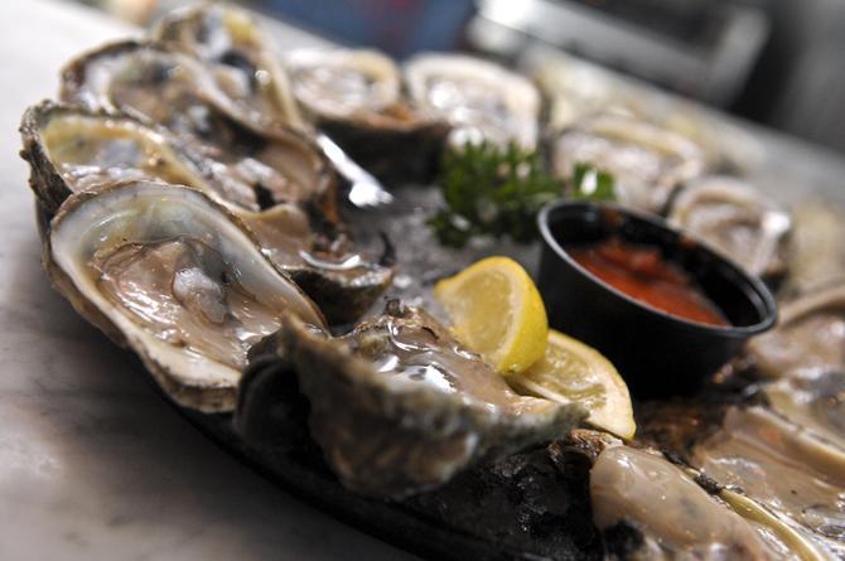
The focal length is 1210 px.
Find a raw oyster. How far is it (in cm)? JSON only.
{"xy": [163, 158], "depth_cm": 30.0}
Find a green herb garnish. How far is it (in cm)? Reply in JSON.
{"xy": [503, 192], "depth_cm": 36.0}
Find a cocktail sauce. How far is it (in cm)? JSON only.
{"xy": [647, 279], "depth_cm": 33.6}
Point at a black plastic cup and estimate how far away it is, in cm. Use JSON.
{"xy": [633, 320], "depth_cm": 30.5}
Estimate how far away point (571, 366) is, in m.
0.293
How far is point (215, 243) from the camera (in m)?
0.265
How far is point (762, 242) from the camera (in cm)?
41.0
